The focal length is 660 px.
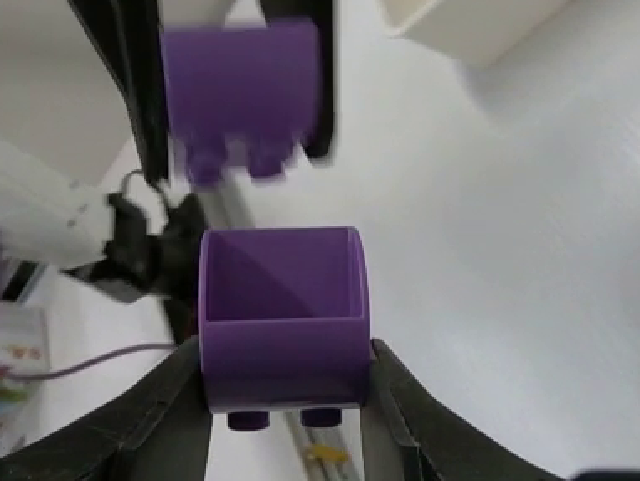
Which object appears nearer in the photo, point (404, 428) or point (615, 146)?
point (404, 428)

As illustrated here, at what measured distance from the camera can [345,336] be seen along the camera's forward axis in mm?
122

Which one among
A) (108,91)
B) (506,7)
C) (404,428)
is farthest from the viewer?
(108,91)

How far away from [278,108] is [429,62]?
1.378 ft

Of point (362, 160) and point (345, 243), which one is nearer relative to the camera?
point (345, 243)

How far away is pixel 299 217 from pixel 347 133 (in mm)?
88

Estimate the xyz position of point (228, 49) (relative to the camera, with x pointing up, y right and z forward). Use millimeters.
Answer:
(39, -19, 135)

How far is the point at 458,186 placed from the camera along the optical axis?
1.582 feet

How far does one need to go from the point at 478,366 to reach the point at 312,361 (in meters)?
0.334

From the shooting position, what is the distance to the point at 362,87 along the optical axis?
586mm

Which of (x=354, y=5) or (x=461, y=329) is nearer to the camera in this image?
(x=461, y=329)

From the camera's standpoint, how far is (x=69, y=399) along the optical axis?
861mm

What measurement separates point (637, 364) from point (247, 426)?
29.5 centimetres

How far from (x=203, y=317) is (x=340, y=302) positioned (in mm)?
28

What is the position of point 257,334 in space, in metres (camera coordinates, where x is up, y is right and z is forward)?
(-0.017, -0.012, 0.121)

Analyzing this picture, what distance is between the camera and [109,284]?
0.598 meters

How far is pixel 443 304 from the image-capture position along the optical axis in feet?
1.529

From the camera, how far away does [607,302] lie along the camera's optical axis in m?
0.381

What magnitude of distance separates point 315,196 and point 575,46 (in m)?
0.250

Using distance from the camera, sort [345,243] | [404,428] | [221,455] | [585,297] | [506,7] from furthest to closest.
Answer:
[221,455] > [506,7] > [585,297] > [345,243] > [404,428]

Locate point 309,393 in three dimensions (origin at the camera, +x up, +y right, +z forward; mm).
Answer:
(-29, -2, 125)

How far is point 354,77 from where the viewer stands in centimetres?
59.7

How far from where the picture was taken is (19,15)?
0.735 m
